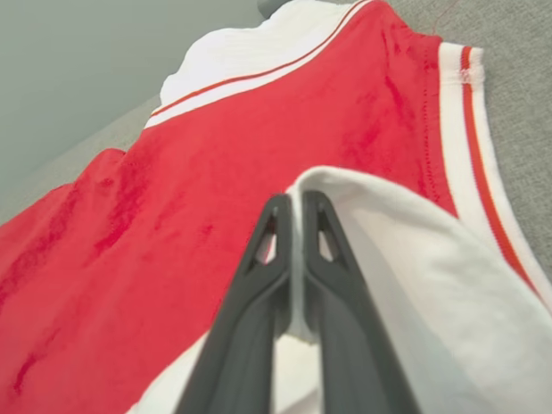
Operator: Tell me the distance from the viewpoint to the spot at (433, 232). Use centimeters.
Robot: 12.8 cm from the camera.
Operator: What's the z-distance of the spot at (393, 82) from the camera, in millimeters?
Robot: Approximately 181 mm.
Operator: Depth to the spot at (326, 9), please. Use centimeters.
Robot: Estimated at 25.4 cm.
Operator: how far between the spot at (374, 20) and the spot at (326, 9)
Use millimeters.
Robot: About 59 mm.
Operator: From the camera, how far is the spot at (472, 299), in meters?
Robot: Approximately 0.121 m.
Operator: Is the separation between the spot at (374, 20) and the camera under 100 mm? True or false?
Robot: False
